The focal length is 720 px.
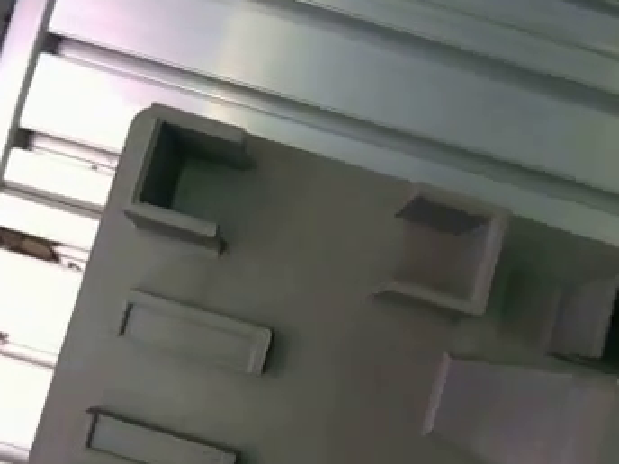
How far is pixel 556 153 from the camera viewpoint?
11.63 inches

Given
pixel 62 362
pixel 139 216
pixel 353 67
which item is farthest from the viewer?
pixel 353 67

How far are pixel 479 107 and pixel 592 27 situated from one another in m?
0.058

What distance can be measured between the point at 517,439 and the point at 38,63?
22.7 centimetres

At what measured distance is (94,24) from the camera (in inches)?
11.37

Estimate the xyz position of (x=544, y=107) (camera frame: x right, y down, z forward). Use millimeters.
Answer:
(95, -50, 297)

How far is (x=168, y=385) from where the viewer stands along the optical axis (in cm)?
26.4

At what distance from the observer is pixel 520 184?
293 mm

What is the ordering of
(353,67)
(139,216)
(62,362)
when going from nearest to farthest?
(139,216) → (62,362) → (353,67)

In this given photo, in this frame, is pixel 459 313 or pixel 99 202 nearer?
pixel 459 313

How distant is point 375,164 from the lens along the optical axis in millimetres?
289

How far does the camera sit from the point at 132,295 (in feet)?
0.845

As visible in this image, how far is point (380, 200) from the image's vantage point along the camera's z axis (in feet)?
0.919

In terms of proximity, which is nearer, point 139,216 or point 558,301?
point 139,216

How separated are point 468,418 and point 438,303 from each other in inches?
1.54

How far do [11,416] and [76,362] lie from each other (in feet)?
0.116

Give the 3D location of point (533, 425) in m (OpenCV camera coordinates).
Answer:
(0.052, 0.045, 0.162)

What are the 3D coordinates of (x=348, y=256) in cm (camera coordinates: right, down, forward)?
(1.5, 1.0, 27.6)

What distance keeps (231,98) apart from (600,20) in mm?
154

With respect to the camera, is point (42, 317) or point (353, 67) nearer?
point (42, 317)

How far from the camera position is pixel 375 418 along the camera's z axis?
269mm

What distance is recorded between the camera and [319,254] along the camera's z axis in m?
0.275
